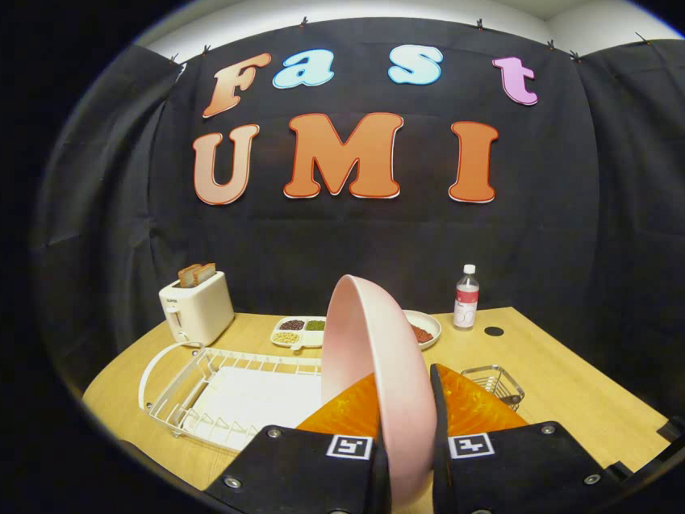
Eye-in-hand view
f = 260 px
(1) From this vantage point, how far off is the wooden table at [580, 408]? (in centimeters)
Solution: 22.1 cm
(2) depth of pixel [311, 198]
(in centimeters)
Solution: 77.9 cm
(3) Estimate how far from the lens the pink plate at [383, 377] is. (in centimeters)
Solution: 9.2 cm
